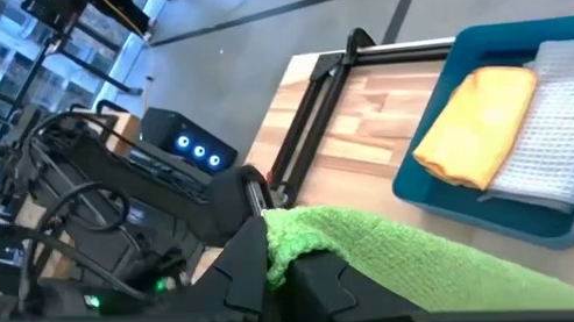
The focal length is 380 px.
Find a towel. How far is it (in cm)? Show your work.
Position in the image: (466, 144)
Endpoints: (443, 179), (518, 68)
Size in the image = sqrt((518 - 443)^2 + (179 - 68)^2) = 134 px
Real size ≈ 15.7 cm
Depth = focal length * real size / size in the image = 380 * 15.7 / 134 = 44.5 cm
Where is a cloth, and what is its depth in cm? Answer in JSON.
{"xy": [548, 165], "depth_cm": 40.1}
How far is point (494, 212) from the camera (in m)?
0.45
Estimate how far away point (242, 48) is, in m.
2.92
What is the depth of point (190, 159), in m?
2.11
